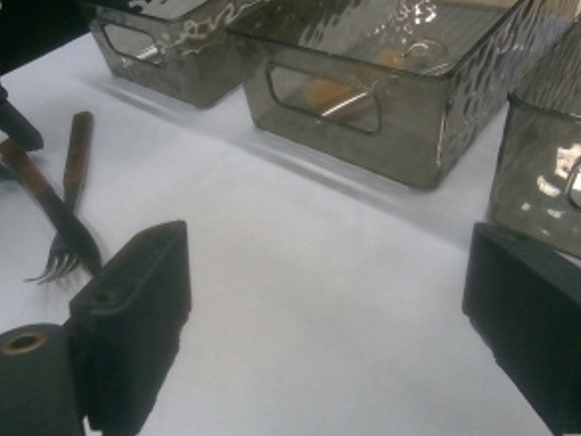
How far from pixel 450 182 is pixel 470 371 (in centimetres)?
11.9

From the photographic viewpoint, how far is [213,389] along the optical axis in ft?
0.644

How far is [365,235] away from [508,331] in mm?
161

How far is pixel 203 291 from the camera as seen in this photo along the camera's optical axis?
23.5 centimetres

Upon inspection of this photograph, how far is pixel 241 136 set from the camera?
12.93 inches

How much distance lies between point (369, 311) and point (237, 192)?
12.2cm

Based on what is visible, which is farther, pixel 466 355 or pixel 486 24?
pixel 486 24

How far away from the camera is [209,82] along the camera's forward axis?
1.158 feet

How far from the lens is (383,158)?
26.0cm

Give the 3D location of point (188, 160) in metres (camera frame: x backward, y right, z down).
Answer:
(-0.319, -0.076, -0.043)

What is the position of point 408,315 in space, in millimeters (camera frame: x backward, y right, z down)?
(-207, 57, 47)

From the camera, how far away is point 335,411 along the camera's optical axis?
0.597 ft

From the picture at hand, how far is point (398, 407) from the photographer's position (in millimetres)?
179

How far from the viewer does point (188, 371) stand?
0.670 ft

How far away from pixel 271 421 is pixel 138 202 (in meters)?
0.176

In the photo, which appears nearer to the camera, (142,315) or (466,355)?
(142,315)

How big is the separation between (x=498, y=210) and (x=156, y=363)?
202 mm

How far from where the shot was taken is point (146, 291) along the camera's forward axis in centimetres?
7.3

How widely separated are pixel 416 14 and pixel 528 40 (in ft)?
0.521

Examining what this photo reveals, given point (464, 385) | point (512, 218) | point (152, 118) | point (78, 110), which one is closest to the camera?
point (464, 385)

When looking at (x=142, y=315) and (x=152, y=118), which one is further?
(x=152, y=118)

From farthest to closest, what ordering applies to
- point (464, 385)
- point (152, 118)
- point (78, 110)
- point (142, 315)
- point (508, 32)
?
1. point (78, 110)
2. point (152, 118)
3. point (508, 32)
4. point (464, 385)
5. point (142, 315)

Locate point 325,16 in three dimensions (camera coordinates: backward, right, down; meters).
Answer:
(-0.354, 0.028, -0.164)
